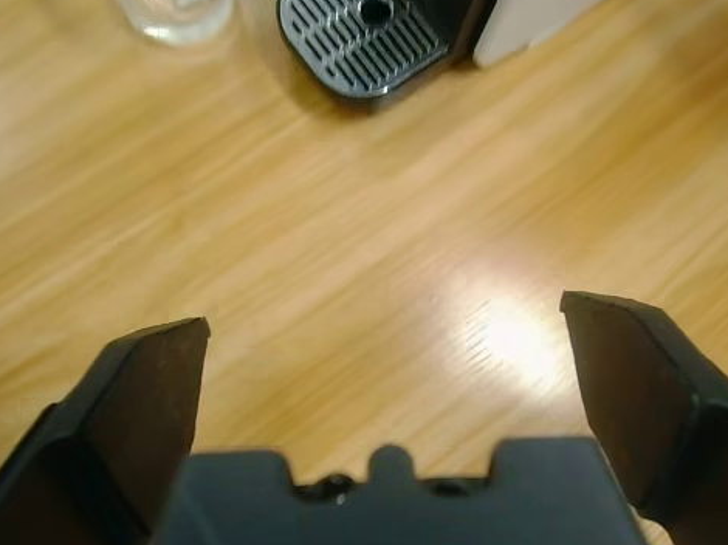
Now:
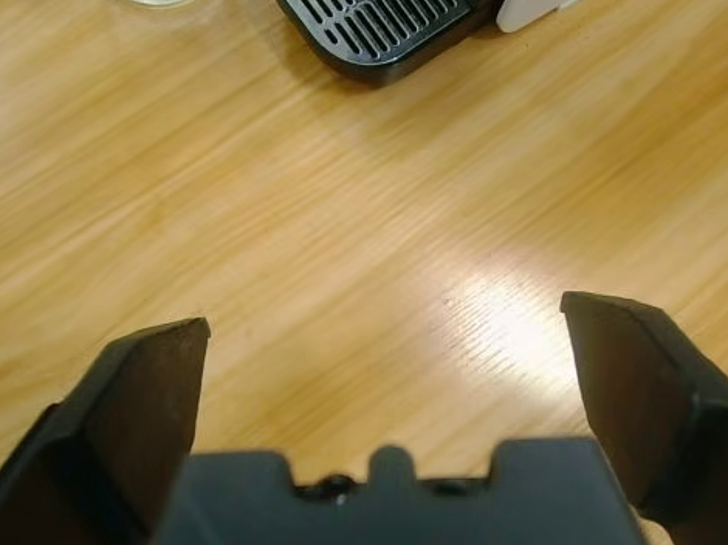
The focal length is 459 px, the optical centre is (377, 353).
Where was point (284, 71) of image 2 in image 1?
[288, 101]
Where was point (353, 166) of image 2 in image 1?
[349, 181]
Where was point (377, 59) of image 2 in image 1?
[369, 91]
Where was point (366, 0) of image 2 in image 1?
[359, 41]
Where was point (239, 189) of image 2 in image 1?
[250, 201]
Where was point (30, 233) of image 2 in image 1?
[68, 237]
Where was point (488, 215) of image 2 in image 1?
[468, 223]
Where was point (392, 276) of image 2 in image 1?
[383, 276]
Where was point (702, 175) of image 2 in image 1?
[658, 188]
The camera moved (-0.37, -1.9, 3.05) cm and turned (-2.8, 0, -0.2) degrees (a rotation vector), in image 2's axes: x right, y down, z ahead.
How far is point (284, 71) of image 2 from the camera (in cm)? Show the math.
Same point in image 1: (288, 101)
Lens distortion: small
Corrected for the turn = (288, 101) rotated by (2.8, 0, 0.2) degrees = (286, 71)
Disparity in x = 286 - 284 = 2 px, too small to triangulate
Estimated depth ≈ 23.5 cm
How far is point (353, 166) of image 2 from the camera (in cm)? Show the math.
Same point in image 1: (349, 181)
Lens distortion: small
Corrected for the turn = (349, 181) rotated by (2.8, 0, 0.2) degrees = (349, 155)
Disparity in y = 155 - 166 = -11 px
Pixels from centre = 155 - 353 = -198 px
Depth = (focal length × move down - pixels from centre × move ahead) / disparity = (459 × (-1.9) - (-198) × 3.05) / (-11) = (-872.1 - (-603.9)) / (-11) = -268.2 / (-11) = 24.4 cm
